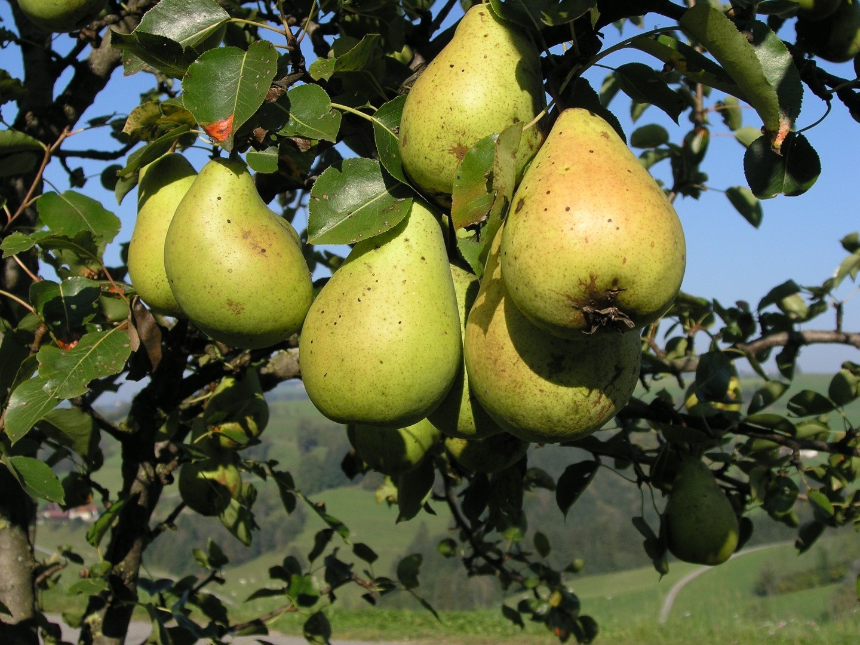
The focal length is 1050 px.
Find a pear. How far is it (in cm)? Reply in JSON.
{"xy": [591, 236], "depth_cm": 41.9}
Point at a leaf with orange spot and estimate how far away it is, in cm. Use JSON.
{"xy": [229, 88], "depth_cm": 48.7}
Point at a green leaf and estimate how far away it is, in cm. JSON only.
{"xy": [752, 66], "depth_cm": 43.3}
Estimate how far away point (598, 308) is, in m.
0.42
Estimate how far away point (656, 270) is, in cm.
42.1
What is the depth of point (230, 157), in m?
0.52
